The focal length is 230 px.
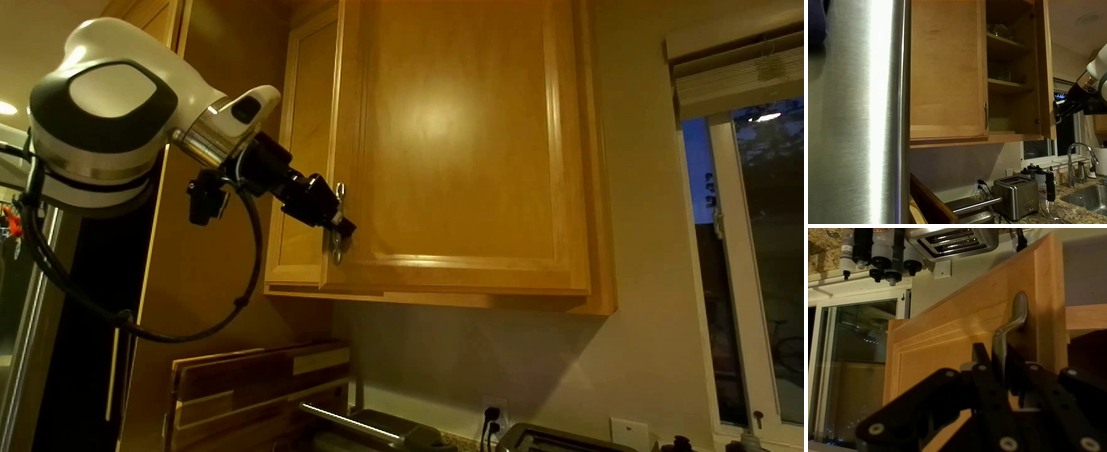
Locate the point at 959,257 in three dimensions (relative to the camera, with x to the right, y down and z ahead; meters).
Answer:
(0.006, -0.286, 0.788)

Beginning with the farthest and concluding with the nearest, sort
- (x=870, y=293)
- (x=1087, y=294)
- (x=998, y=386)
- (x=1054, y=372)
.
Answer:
(x=870, y=293) → (x=1087, y=294) → (x=1054, y=372) → (x=998, y=386)

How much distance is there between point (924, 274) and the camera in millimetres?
916

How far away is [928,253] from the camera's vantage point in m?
0.777

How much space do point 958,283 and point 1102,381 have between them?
2.540ft

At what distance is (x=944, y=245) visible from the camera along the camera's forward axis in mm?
738

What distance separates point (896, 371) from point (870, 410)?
2.278ft

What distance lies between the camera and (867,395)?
1.091 metres

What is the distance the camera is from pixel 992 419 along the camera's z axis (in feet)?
0.260

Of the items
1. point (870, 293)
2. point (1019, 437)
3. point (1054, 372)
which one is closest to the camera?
point (1019, 437)

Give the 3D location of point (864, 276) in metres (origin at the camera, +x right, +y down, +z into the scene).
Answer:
(-0.413, -0.281, 1.002)

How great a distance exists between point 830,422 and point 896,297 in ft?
2.350

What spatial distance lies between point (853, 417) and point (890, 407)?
3.813ft

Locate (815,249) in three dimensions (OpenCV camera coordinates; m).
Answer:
(-0.712, -0.456, 1.130)

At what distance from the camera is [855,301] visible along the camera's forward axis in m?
1.123

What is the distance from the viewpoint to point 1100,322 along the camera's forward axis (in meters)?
0.384

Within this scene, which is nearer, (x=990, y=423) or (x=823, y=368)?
(x=990, y=423)

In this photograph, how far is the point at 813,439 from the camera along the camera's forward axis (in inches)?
44.00

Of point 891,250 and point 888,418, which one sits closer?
point 888,418

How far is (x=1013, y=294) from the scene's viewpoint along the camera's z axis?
186 mm

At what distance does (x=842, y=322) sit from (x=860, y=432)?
1.271m

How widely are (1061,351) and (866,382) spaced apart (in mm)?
1104

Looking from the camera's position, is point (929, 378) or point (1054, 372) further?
point (1054, 372)
